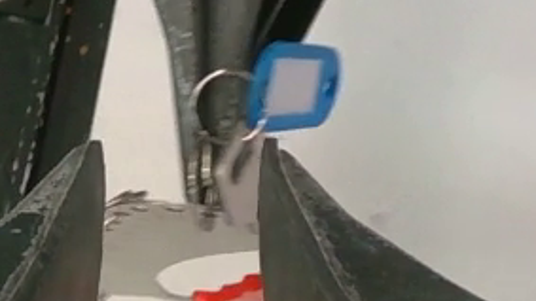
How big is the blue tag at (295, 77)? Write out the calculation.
True span ≈ 2.1 cm
Edges: (289, 129), (299, 45)
Span in pixels = sqrt((299 - 289)^2 + (129 - 45)^2) = 85 px
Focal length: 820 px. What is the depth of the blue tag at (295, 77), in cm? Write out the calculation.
Distance from the camera = focal length * true span / span in pixels = 820 * 2.1 / 85 = 20.3 cm
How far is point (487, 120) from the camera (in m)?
0.645
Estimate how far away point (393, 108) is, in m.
0.629
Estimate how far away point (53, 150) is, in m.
0.565
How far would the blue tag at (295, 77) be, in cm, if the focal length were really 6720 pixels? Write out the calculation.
Distance from the camera = focal length * true span / span in pixels = 6720 * 2.1 / 85 = 166.0 cm
